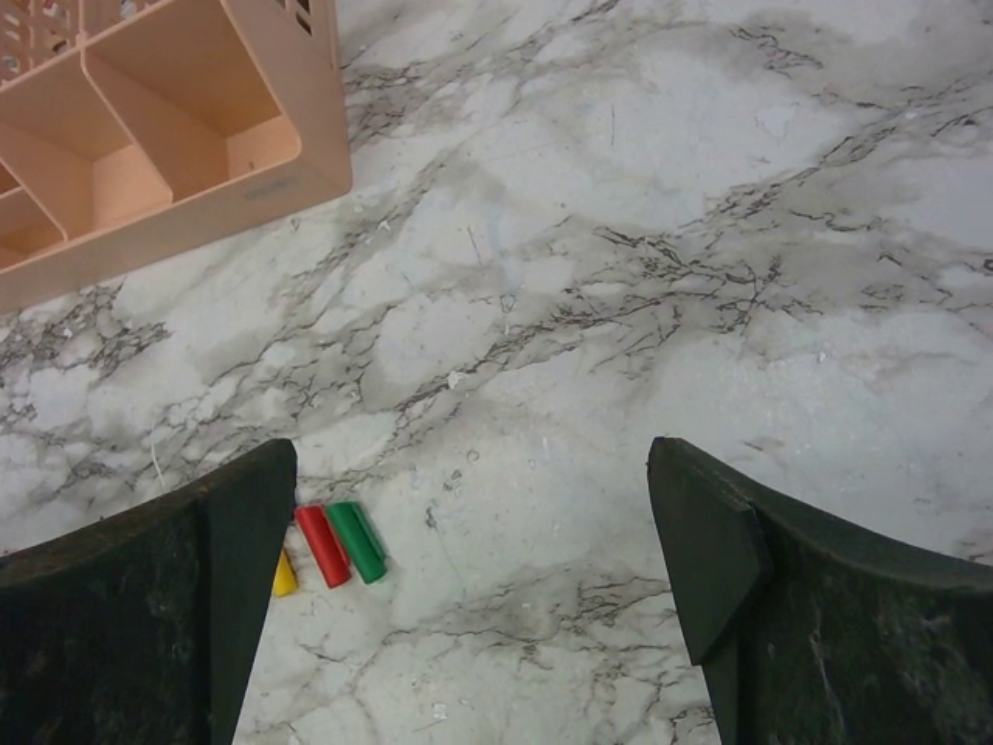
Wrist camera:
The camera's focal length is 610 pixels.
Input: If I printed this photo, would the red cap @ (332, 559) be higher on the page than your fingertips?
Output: No.
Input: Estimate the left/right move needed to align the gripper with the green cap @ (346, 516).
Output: Left: 6.5 cm.
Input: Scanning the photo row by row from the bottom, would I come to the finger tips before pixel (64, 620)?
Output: No.
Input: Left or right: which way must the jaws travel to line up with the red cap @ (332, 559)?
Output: Left.
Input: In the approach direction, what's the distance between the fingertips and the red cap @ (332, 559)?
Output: 3.7 cm.
